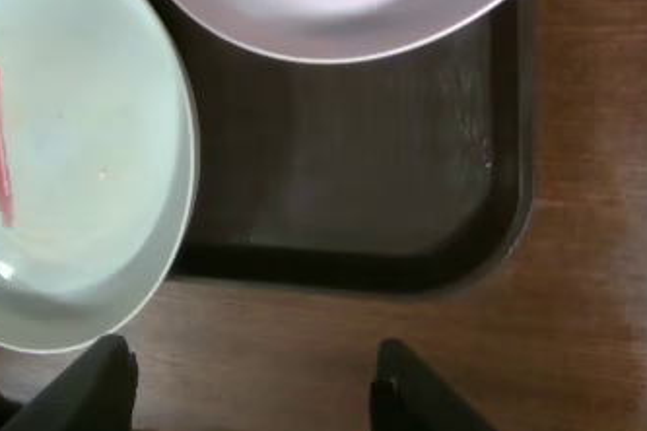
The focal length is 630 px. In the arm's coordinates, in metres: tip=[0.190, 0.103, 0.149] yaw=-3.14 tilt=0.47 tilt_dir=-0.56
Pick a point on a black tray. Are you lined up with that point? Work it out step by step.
Black tray: at (366, 197)
Spot straight below the gripper: (417, 162)
Gap right in the picture ≈ -0.019 m
Gap up in the picture ≈ -0.017 m
Picture right, in the arm's axes = (cos(yaw), sin(yaw)) = (cos(-3.14), sin(-3.14)) = (-1.000, -0.002)
Picture up, in the arm's axes = (-sin(yaw), cos(yaw)) = (0.002, -1.000)
Move = gap right × picture right + gap up × picture up = -0.019 × (-1.000, -0.002) + (-0.017) × (0.002, -1.000) = (0.019, 0.017) m
Goal = tip + move = (0.190, 0.103) + (0.019, 0.017) = (0.209, 0.120) m
Distance to move = √(0.019² + 0.017²) = 0.025 m
Lined up (within 0.02 m)? 0.025 ≥ 0.02, so no
